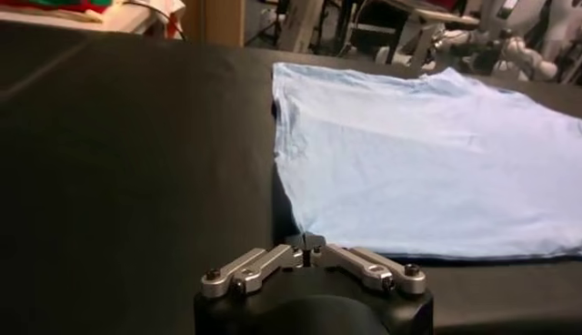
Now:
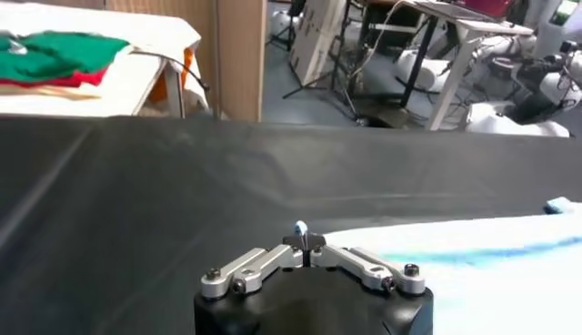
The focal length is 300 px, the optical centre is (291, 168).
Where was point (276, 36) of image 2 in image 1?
[263, 31]
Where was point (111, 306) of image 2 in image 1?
[111, 100]
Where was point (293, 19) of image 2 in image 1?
[279, 16]
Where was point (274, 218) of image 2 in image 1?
[220, 81]
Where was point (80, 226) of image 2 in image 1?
[91, 72]
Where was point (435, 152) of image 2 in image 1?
[348, 67]
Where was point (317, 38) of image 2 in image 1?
[299, 31]
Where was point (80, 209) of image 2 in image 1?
[90, 67]
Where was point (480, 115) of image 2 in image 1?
hidden
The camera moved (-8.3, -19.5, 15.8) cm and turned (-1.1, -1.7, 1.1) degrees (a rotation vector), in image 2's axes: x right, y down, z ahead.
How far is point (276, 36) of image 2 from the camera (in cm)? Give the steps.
Same point in image 1: (263, 31)
Lens distortion: small
Corrected for the turn = (263, 31) rotated by (1.1, 1.7, -1.1) degrees = (269, 25)
Shift in y = 25 - 36 = -11 px
Pixels from centre = 25 - 168 = -143 px
Depth = (focal length * move down - pixels from centre * move ahead) / shift = (300 * (-19.5) - (-143) * 15.8) / (-11) = (-5850 - (-2259.4)) / (-11) = -3590.6 / (-11) = 326.4 cm
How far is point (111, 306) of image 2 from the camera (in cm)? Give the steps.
Same point in image 1: (111, 100)
Lens distortion: small
Corrected for the turn = (111, 100) rotated by (1.1, 1.7, -1.1) degrees = (121, 98)
Shift in y = 98 - 306 = -208 px
Pixels from centre = 98 - 168 = -70 px
Depth = (focal length * move down - pixels from centre * move ahead) / shift = (300 * (-19.5) - (-70) * 15.8) / (-208) = (-5850 - (-1106)) / (-208) = -4744 / (-208) = 22.8 cm
